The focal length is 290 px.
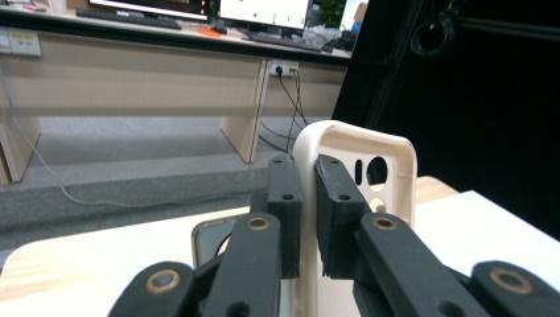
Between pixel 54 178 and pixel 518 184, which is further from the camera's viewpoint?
pixel 54 178

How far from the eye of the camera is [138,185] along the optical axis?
1472mm

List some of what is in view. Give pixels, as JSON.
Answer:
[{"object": "beige phone case", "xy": [354, 172]}]

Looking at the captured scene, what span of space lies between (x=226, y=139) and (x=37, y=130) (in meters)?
1.144

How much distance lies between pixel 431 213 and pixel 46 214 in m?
1.464

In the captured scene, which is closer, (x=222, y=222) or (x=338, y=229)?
(x=338, y=229)

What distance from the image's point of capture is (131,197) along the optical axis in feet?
4.550

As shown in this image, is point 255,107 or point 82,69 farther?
point 255,107

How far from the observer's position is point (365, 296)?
0.070m

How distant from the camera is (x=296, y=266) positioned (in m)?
0.084

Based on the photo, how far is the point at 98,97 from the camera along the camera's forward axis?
132.8 centimetres

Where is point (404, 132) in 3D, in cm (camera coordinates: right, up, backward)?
(60.8, 12.2, -137.4)

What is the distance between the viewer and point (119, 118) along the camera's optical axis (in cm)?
211.4

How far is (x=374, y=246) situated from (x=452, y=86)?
1.342 m

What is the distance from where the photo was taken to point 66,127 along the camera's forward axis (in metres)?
1.870

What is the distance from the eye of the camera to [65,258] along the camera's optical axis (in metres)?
0.335

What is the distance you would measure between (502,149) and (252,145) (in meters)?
1.239

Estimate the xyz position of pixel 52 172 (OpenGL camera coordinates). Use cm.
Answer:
(-116.5, -7.4, -145.7)
